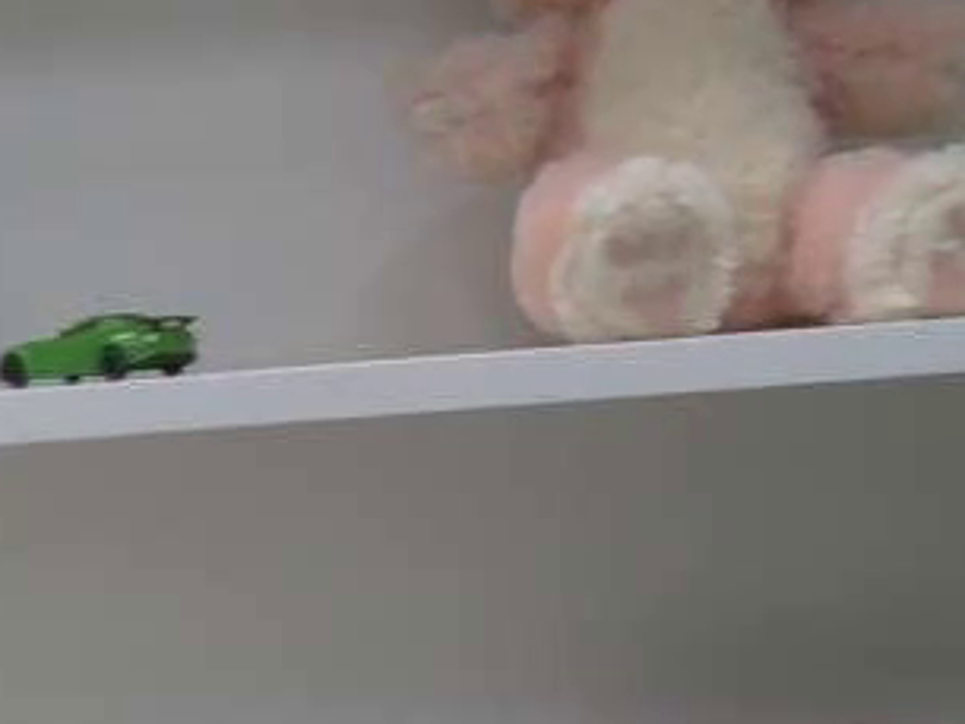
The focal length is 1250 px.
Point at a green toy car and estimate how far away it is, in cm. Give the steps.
Position in the image: (99, 346)
Edge pixels: (2, 356), (198, 339)
Span in pixels = √((198 − 2)² + (356 − 339)²) = 197 px
True span ≈ 7.7 cm
Distance = focal length × true span / span in pixels = 1250 × 7.7 / 197 = 48.9 cm
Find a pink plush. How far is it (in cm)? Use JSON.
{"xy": [710, 36], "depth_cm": 50.3}
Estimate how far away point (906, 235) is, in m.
0.434
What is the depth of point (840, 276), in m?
0.457
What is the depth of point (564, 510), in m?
0.661
